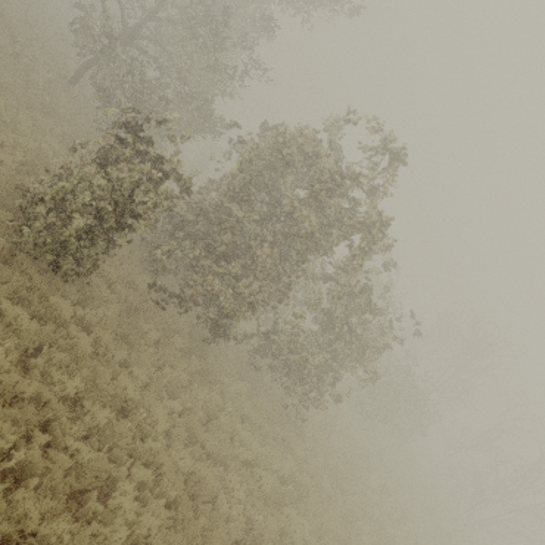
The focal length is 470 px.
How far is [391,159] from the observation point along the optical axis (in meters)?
12.7

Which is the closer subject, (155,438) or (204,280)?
(155,438)

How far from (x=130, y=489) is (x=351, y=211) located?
819 centimetres

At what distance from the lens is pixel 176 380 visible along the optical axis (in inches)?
428

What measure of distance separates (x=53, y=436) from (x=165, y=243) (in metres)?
7.98

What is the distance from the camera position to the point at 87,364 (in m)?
8.03

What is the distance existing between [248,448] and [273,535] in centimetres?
232

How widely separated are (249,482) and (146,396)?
3.55 m

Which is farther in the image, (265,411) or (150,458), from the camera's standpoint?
(265,411)

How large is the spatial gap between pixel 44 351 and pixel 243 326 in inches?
461

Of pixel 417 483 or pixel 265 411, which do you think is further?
pixel 417 483

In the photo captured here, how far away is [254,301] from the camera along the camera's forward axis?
11.4 m

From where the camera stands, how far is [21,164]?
1248 centimetres

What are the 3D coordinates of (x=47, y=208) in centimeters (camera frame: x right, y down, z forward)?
(-429, -120, 877)

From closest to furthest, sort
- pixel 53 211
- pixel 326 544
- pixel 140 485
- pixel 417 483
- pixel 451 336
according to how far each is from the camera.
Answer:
1. pixel 140 485
2. pixel 53 211
3. pixel 326 544
4. pixel 417 483
5. pixel 451 336

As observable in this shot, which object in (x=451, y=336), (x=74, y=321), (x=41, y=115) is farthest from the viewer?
(x=451, y=336)

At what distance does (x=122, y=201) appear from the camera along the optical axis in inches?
346

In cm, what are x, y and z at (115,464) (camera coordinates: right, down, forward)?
(-253, 309, 730)

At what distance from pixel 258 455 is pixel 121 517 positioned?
569 centimetres
